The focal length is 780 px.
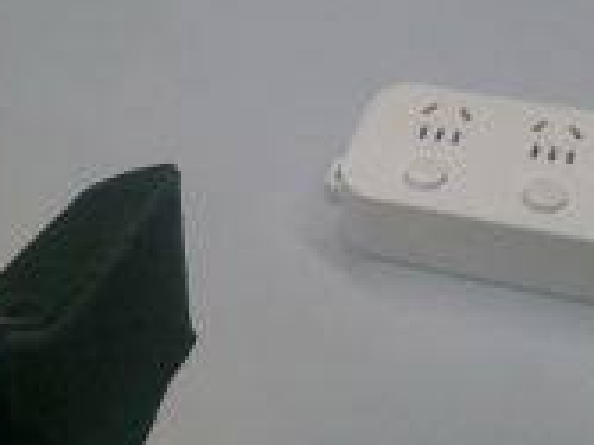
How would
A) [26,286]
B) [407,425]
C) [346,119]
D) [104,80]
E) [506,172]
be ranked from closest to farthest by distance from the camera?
[26,286] → [407,425] → [506,172] → [346,119] → [104,80]

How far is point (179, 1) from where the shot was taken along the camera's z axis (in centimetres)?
42.7

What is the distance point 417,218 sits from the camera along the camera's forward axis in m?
0.26

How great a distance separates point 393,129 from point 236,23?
0.506 ft

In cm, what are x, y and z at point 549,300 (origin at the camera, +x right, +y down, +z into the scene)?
(8.9, 2.7, 26.7)

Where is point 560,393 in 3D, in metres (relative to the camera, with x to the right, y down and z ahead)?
(0.084, 0.054, 0.242)

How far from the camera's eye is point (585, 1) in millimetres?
394

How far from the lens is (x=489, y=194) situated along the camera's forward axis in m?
0.26

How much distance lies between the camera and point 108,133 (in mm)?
351

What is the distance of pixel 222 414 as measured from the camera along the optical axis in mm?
249

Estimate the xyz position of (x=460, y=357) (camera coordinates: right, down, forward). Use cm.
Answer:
(5.4, 4.4, 25.5)

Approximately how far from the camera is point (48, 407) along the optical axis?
6.8 cm

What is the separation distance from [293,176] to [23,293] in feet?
0.83

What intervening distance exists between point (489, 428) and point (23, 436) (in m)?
0.19

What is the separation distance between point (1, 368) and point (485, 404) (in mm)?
199

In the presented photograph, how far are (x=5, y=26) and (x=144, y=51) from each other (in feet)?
0.28

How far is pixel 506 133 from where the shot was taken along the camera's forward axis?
0.920 ft

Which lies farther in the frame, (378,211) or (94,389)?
(378,211)

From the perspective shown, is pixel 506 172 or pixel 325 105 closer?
pixel 506 172

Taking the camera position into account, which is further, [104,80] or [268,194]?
[104,80]

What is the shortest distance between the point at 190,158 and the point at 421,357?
5.39 inches

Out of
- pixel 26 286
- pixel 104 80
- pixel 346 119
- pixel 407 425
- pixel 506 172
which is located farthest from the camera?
pixel 104 80

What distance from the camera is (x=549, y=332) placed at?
0.26 metres
